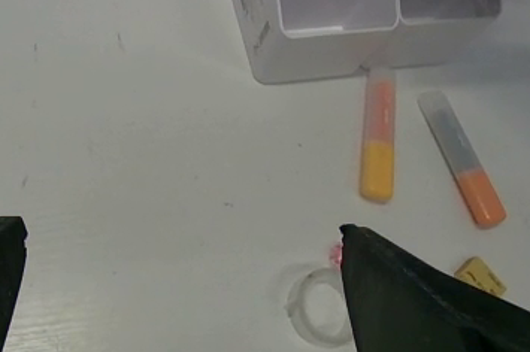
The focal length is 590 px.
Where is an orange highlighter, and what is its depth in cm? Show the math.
Position in the image: (477, 187)
Endpoints: (429, 93), (495, 225)
Size in the image = sqrt((495 - 429)**2 + (225 - 93)**2) = 148 px
True size ~ 11.9 cm
Depth = focal length * true size / size in the image = 590 * 11.9 / 148 = 47.4 cm
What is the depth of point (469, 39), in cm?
47.6
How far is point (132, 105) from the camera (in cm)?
43.5
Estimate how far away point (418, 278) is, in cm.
10.3
